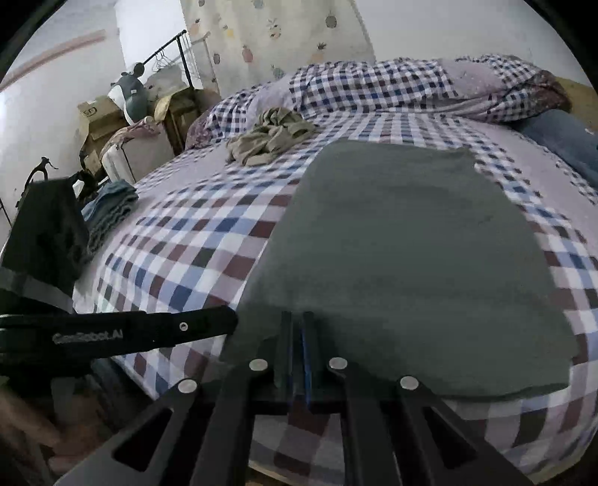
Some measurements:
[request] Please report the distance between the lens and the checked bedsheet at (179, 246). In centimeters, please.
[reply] The camera is 25.0cm from the checked bedsheet at (179, 246).
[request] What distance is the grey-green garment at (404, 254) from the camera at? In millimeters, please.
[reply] I'd estimate 141mm.
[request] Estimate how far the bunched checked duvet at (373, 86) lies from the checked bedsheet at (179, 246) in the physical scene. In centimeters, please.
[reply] Best guess: 85.5cm.
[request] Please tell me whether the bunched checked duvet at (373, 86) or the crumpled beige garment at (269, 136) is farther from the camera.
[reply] It's the bunched checked duvet.
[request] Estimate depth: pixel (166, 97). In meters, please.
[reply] Depth: 1.075m.
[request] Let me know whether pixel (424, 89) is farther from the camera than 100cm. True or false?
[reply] false
